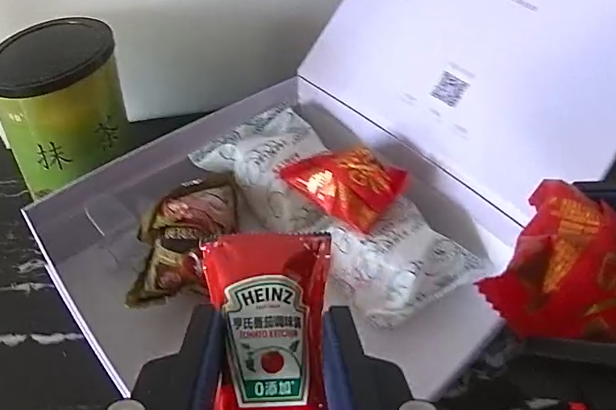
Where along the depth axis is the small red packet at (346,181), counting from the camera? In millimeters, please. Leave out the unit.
278
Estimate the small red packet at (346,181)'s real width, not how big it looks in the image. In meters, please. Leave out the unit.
0.060
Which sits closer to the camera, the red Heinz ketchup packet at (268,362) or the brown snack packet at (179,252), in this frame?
red Heinz ketchup packet
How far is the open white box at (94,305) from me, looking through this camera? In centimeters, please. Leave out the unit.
28.5
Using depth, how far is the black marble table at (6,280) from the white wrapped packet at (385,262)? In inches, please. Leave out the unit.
9.8
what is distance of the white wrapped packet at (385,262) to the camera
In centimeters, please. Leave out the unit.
26.3
